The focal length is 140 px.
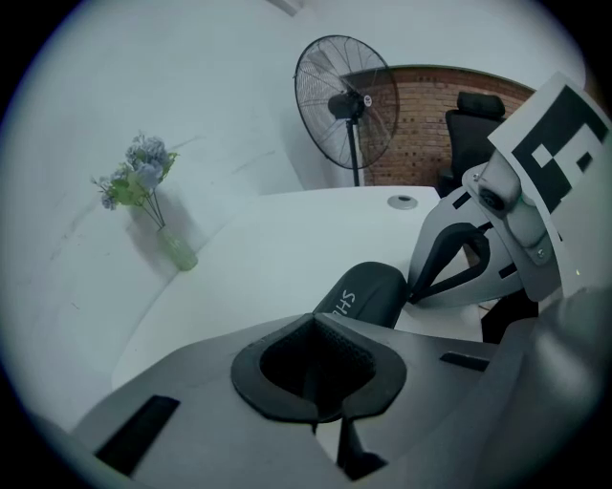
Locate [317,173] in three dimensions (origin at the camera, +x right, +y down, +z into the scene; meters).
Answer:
(0.059, -0.517, 1.002)

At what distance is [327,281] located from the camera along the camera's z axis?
7.95 inches

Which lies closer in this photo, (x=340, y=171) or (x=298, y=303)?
(x=298, y=303)

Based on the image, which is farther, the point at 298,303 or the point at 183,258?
the point at 183,258

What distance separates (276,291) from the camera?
8.29 inches

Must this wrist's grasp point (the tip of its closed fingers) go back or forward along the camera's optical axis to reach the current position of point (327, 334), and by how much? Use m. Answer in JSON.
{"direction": "back", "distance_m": 0.024}

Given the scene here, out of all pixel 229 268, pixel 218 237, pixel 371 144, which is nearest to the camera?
pixel 229 268

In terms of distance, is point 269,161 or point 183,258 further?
point 269,161

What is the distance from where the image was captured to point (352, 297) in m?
0.125

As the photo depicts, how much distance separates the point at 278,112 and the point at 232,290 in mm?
837

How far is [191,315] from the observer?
208mm

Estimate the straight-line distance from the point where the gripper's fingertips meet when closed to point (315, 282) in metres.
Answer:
0.096

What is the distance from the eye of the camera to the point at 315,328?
0.320 ft

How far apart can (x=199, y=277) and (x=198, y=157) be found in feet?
1.163

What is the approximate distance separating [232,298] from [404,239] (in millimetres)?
304

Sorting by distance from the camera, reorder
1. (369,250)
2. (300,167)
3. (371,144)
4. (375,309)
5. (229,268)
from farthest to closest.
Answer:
(371,144) → (300,167) → (229,268) → (369,250) → (375,309)

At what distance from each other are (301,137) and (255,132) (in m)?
0.383

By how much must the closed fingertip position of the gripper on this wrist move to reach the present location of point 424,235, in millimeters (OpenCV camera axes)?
(98, -61, 5)

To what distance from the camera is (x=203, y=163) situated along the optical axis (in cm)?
35.4

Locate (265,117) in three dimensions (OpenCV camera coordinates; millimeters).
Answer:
(-203, -575, 523)

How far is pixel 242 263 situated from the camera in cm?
28.2

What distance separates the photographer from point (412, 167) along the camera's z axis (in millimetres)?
1294

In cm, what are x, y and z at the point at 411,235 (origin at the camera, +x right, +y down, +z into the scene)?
(17.2, -1.4, 21.6)

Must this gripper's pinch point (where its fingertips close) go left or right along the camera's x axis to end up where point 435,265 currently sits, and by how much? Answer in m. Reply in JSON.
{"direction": "right", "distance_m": 0.107}

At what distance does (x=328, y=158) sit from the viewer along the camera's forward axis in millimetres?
683

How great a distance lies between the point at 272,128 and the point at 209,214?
507mm

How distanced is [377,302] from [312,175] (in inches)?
38.35
